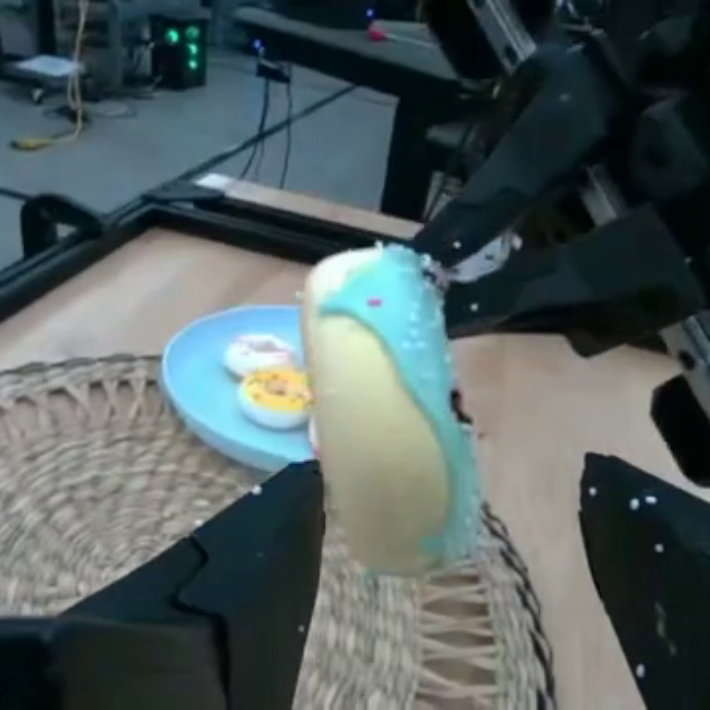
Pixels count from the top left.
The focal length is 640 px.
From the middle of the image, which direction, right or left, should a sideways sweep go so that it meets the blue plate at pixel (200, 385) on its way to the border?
left
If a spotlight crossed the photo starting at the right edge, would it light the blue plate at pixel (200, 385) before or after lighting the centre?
after
